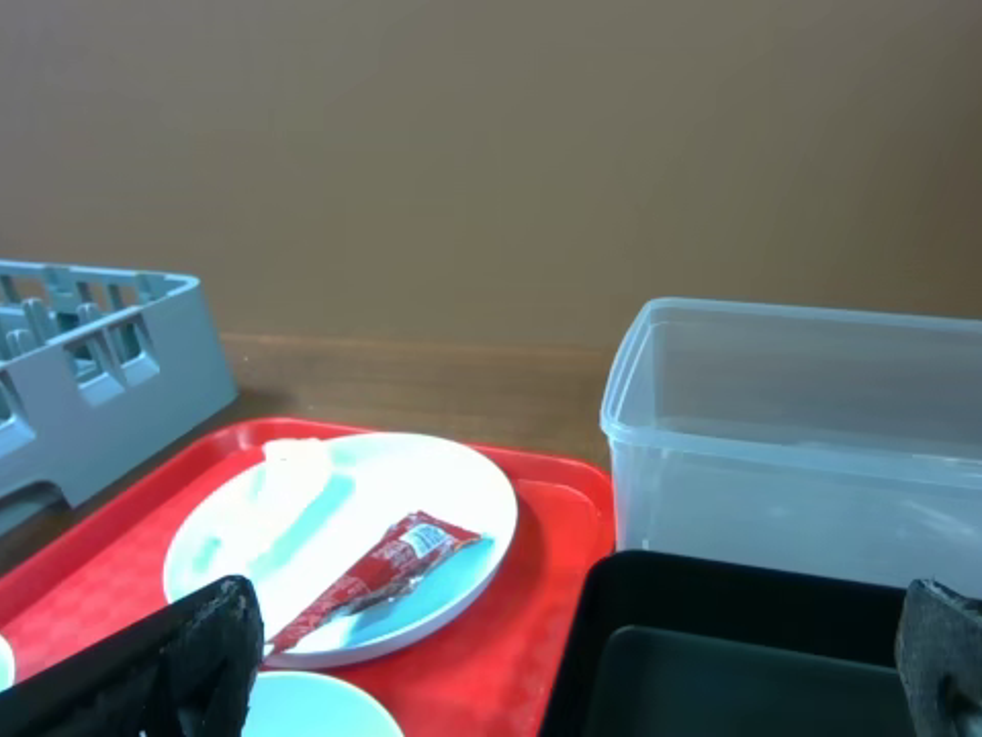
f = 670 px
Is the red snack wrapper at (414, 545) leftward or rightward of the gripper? Left
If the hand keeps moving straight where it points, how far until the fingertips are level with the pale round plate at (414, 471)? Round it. 29 cm
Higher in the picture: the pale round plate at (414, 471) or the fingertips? The pale round plate at (414, 471)
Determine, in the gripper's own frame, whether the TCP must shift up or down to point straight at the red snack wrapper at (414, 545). Down
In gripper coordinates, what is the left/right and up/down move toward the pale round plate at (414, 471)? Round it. 11 cm to the left, then 17 cm down
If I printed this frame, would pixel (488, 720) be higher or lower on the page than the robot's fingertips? Lower
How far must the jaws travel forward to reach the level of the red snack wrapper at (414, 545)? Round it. 21 cm
